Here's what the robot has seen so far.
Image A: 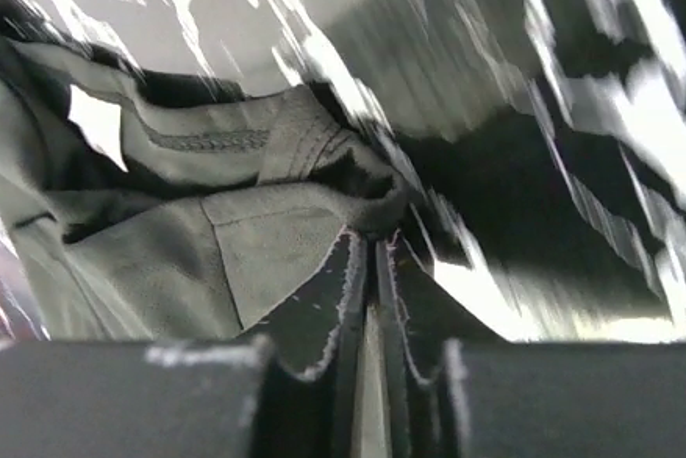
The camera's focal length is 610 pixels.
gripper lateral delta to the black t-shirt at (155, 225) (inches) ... left by 2.7
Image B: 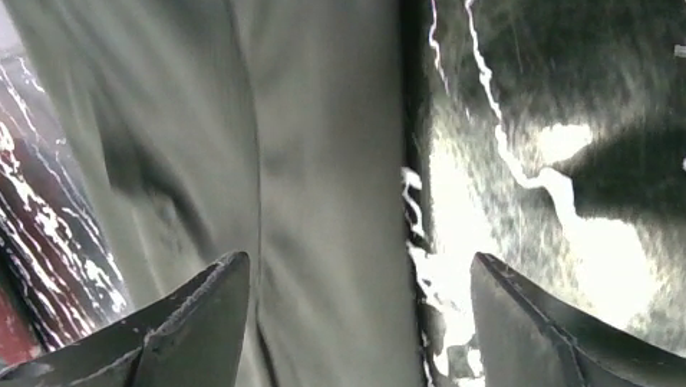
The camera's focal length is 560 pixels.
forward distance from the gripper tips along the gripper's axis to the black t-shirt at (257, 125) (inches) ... 2.7
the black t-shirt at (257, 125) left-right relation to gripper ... left
